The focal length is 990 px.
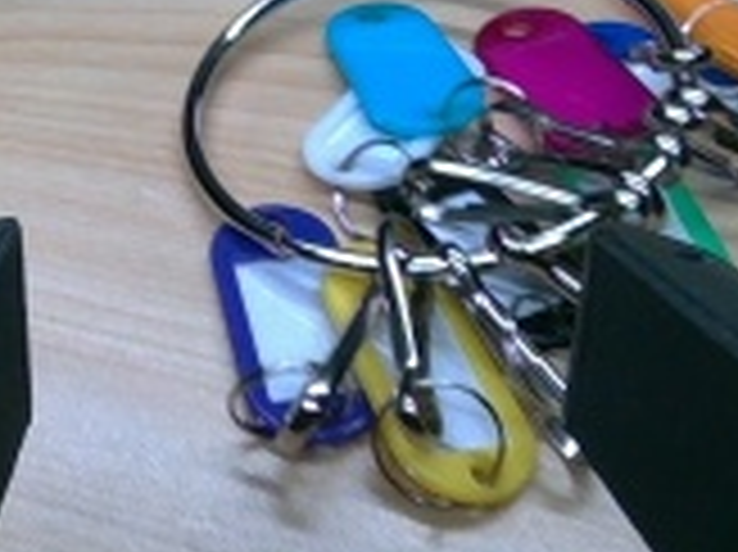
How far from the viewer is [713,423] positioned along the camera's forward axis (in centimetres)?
8.1

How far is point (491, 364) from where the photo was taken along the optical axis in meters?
0.15

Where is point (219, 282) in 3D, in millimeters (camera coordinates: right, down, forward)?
(-25, 1, 158)

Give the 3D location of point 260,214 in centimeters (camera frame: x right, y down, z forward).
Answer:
(-1.9, -1.1, 16.9)

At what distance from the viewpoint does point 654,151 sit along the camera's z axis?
0.16 metres

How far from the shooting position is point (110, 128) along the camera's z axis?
0.18 metres

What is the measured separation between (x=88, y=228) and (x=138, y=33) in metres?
0.06

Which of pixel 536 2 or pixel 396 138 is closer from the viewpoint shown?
pixel 396 138

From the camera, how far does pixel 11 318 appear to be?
0.09 metres

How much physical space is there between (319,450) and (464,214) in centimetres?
4.4

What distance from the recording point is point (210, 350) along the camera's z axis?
15.4cm

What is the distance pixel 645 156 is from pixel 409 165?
3.6cm

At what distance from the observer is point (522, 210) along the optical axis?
0.16 metres

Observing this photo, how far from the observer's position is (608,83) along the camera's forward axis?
0.19 meters

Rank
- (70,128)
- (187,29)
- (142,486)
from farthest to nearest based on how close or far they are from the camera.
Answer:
(187,29)
(70,128)
(142,486)

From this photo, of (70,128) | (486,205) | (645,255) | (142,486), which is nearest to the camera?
(645,255)

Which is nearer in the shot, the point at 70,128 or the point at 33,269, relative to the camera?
the point at 33,269

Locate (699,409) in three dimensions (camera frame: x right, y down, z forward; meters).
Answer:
(0.026, 0.010, 0.082)

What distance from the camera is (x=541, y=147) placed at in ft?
0.56

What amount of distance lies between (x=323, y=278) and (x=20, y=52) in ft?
0.30

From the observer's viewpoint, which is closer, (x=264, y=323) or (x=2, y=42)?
(x=264, y=323)

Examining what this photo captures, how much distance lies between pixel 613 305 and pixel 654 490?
17 mm

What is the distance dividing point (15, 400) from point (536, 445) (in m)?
0.08
